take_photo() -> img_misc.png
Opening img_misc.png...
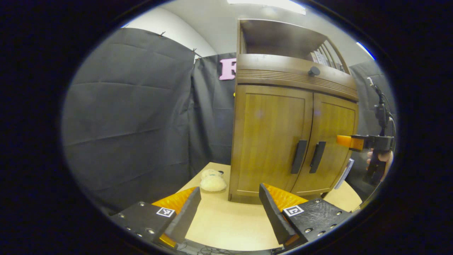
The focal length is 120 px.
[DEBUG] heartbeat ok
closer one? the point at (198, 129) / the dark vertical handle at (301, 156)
the dark vertical handle at (301, 156)
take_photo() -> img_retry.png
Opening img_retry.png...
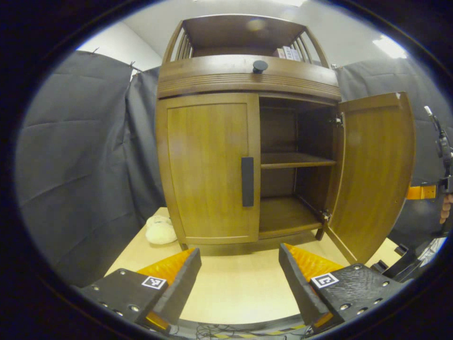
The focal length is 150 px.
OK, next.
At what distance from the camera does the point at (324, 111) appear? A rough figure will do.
46 centimetres
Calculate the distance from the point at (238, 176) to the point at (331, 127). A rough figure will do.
41 centimetres
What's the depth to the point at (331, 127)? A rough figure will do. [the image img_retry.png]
44 centimetres
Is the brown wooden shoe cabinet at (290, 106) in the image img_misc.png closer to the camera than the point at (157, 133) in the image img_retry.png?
yes
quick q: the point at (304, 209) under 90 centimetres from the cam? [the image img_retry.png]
yes
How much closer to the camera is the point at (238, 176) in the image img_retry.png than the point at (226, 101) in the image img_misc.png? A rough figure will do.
52 centimetres
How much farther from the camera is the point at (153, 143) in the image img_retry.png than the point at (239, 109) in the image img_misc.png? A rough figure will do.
55 centimetres
